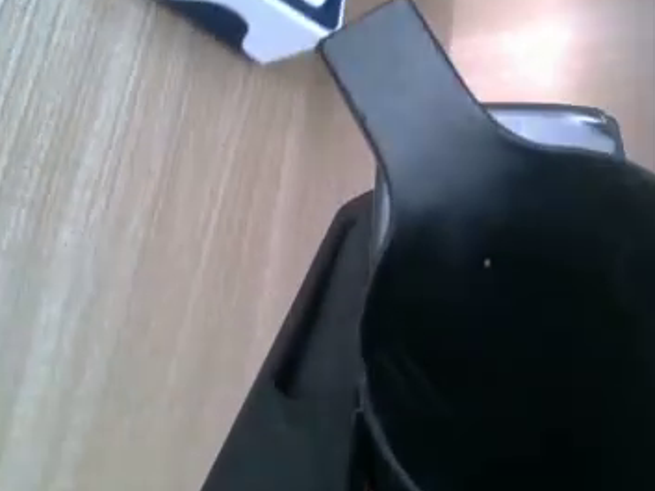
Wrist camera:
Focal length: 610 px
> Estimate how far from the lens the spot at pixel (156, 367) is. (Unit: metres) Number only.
0.351
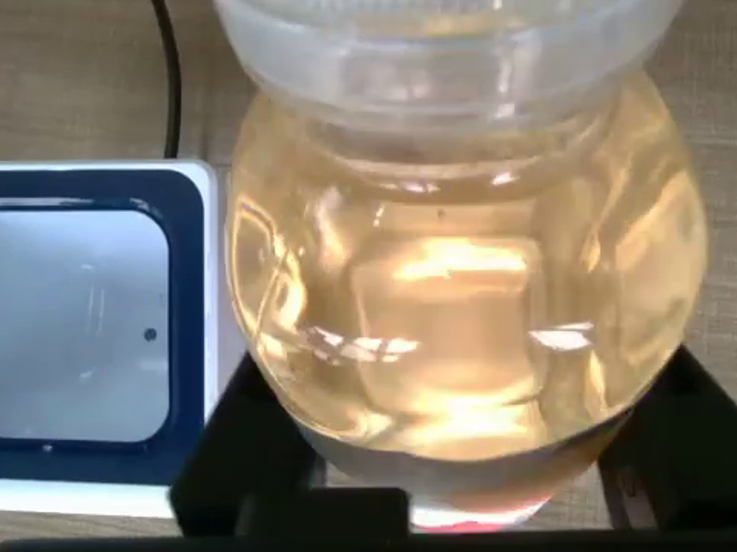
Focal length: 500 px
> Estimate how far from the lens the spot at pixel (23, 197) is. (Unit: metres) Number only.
0.155
